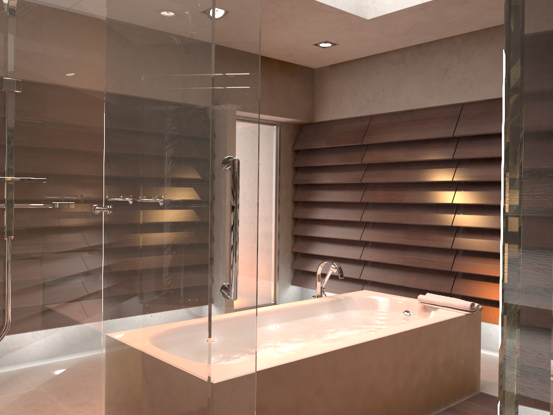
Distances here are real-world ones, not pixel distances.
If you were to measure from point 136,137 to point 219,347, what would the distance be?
64cm

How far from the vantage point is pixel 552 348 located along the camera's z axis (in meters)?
0.18

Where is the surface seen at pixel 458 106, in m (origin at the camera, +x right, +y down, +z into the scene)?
(1.58, -0.88, 4.62)

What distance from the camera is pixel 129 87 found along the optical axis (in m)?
1.47

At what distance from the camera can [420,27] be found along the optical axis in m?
4.10

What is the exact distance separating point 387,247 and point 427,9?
7.34ft

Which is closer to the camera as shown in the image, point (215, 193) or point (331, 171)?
point (215, 193)

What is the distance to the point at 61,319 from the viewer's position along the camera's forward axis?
143 centimetres

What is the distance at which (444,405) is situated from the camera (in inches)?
119

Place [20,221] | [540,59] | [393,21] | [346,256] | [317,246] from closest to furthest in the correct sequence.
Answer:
[540,59] < [20,221] < [393,21] < [346,256] < [317,246]

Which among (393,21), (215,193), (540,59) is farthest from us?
(393,21)

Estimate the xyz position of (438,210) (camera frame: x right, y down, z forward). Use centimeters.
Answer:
(142, 3, 468)

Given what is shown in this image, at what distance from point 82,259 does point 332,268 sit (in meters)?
2.42

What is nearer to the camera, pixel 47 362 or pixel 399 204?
pixel 47 362

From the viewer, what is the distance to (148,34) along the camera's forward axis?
1.48m

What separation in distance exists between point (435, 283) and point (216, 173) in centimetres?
357

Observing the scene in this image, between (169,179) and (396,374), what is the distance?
5.82 feet

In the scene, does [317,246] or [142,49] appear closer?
[142,49]

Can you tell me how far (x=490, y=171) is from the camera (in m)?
4.30

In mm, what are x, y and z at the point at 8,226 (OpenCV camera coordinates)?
(-696, 50, 1386)

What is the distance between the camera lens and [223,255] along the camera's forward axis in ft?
5.10

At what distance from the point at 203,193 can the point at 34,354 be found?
24.3 inches

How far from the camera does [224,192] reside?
1550mm
